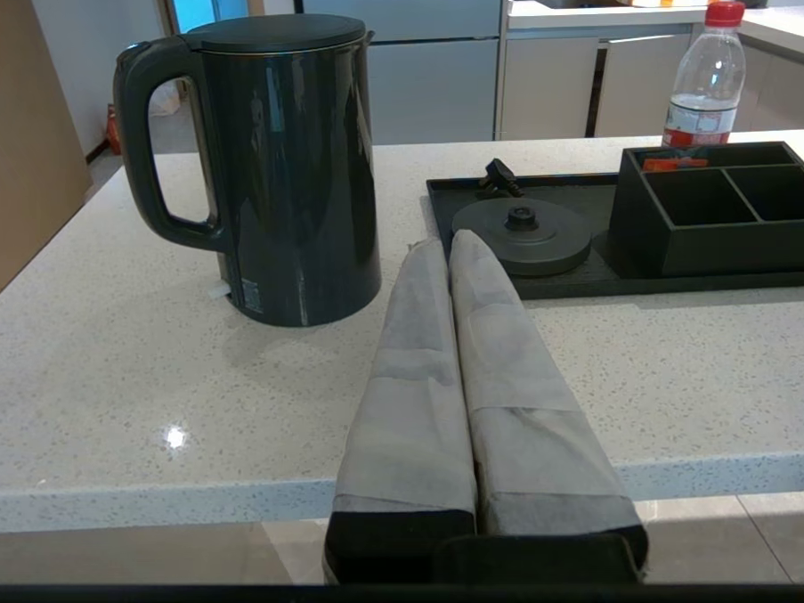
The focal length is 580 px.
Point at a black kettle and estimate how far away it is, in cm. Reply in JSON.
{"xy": [287, 166], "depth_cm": 41.7}
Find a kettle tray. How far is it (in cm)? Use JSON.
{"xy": [570, 283], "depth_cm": 51.1}
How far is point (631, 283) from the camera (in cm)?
51.4
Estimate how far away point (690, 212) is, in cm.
56.9
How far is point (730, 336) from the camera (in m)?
0.47
